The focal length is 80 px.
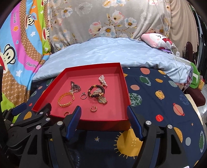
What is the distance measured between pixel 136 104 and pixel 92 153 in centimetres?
15.6

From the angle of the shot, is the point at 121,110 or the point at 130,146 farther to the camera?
the point at 121,110

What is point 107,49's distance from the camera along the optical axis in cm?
59.3

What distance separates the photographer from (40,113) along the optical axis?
8.7 cm

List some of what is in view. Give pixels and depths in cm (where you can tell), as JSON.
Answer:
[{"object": "white cable", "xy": [178, 69]}, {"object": "shallow red tray", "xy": [93, 66], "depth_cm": 31.4}, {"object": "gold hoop earring", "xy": [92, 111]}, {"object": "gold bangle", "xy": [64, 105]}]

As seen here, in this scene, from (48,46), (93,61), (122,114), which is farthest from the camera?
(48,46)

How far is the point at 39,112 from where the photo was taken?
0.090 meters

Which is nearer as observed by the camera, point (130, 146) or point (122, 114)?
point (130, 146)

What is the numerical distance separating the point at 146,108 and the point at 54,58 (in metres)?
0.772

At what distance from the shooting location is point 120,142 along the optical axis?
0.125m

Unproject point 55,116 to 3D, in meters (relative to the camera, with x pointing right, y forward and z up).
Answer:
(-0.095, 0.128, -0.057)

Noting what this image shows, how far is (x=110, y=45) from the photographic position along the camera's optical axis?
2.302 ft

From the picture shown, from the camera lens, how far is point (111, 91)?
0.808ft

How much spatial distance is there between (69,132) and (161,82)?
327 mm

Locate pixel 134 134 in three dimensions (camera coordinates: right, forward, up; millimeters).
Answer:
(61, 132, -96)

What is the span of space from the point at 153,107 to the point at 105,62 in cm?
27.5

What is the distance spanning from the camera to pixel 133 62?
0.344 meters

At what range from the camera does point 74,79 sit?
0.330 metres
